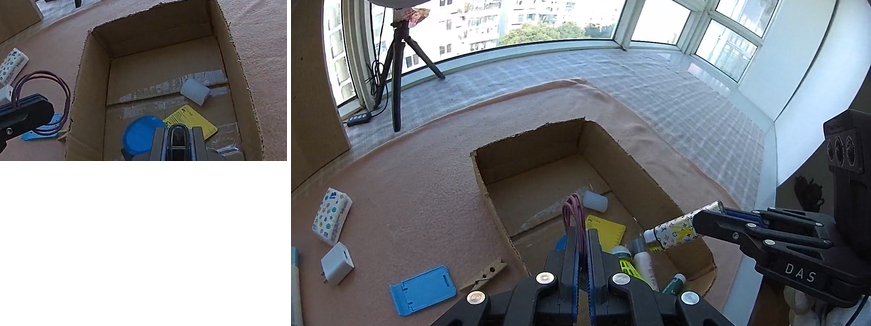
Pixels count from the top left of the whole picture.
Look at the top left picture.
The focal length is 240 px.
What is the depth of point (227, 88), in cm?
26.7
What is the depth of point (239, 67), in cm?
21.2
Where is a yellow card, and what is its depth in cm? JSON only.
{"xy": [192, 119], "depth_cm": 25.4}
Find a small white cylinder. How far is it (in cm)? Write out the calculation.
Pixel: (195, 92)
Edges: (183, 83), (207, 98)
Apparent size = √((207 − 183)² + (98 − 83)²) = 28 px
True size ≈ 3.3 cm
Distance from the camera = focal length × true size / apparent size = 240 × 3.3 / 28 = 28.3 cm
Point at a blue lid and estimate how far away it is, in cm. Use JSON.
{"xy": [142, 133], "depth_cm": 24.2}
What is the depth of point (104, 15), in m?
0.43
